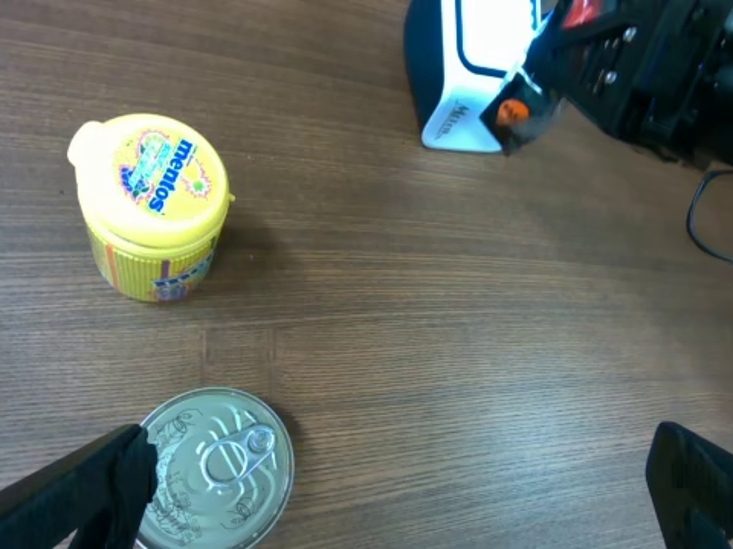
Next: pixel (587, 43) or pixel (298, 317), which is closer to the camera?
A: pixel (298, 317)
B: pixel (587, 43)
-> B
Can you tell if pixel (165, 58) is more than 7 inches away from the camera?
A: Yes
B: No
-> A
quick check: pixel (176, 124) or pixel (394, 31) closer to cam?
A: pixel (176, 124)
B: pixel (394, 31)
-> A
